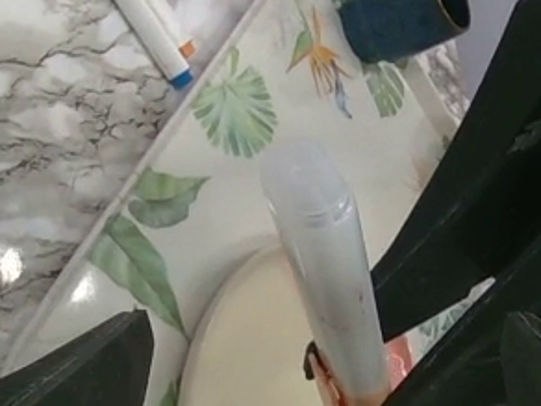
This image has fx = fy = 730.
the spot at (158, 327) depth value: 345 millimeters
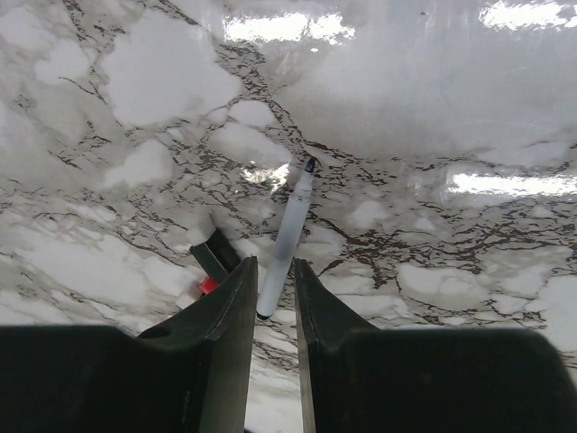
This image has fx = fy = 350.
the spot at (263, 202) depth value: 154 millimeters
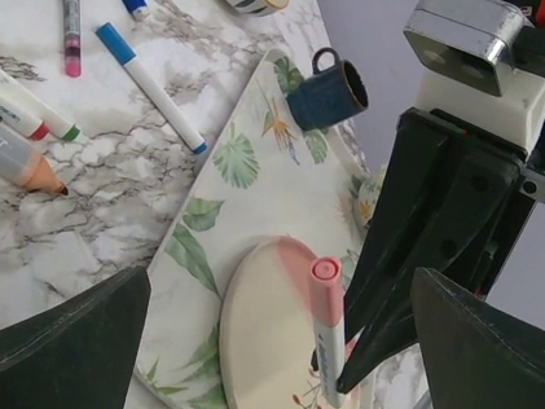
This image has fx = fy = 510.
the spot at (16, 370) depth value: 84 millimeters
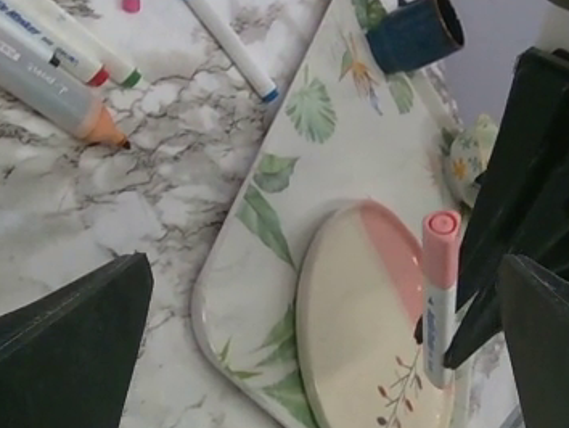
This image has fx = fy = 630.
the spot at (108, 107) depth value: 346 millimeters
